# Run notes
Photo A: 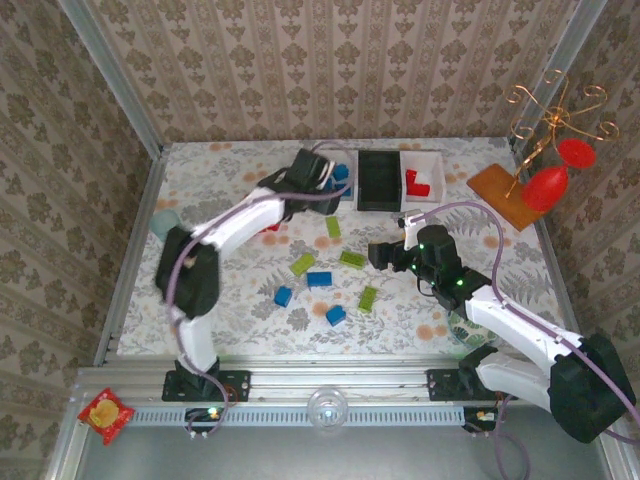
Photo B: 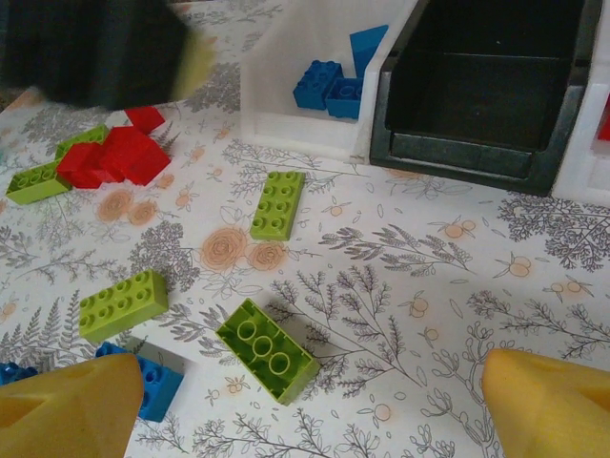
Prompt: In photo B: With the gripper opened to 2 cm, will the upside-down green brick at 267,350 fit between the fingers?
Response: No

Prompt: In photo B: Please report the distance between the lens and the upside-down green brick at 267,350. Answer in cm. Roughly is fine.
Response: I'd say 24 cm.

